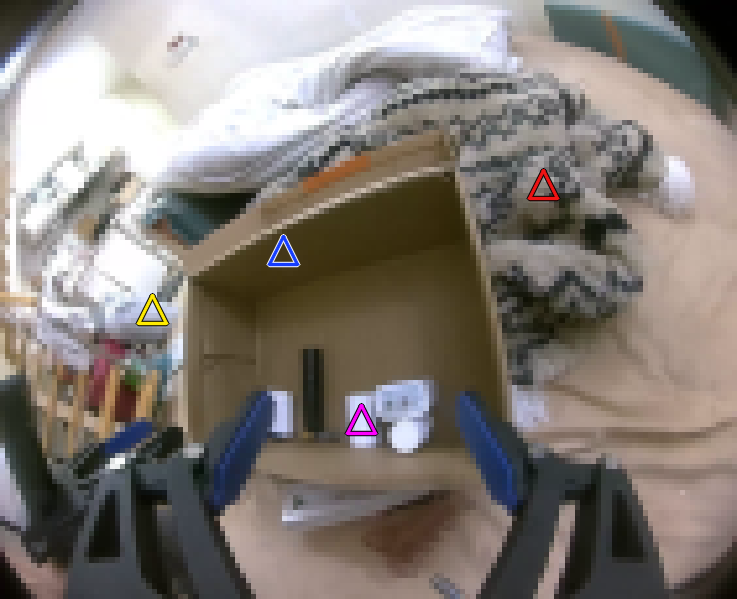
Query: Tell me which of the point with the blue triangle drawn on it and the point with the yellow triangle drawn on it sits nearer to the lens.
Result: The point with the blue triangle drawn on it.
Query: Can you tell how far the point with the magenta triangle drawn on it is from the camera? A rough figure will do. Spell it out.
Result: Twenty-four centimetres.
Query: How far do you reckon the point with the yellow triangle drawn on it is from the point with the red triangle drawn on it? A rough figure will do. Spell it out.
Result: Two hundred fourteen centimetres.
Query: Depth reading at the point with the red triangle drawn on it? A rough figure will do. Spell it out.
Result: Nineteen centimetres.
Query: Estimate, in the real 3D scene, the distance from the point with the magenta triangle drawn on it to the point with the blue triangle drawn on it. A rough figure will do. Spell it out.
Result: Sixteen centimetres.
